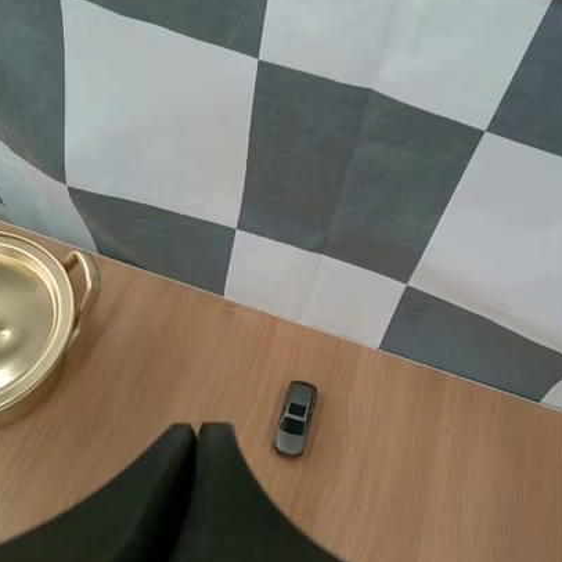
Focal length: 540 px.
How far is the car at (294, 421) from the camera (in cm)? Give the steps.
Physical size ≈ 6.3 cm
Edge pixels: (286, 455), (305, 382)
Size in the image = √((305 - 286)² + (455 - 382)²) = 75 px
Distance from the camera = focal length · physical size / size in the image = 540 · 6.3 / 75 = 45.4 cm
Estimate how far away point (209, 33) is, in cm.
36.0
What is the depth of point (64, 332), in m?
0.414
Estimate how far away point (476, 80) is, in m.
0.323
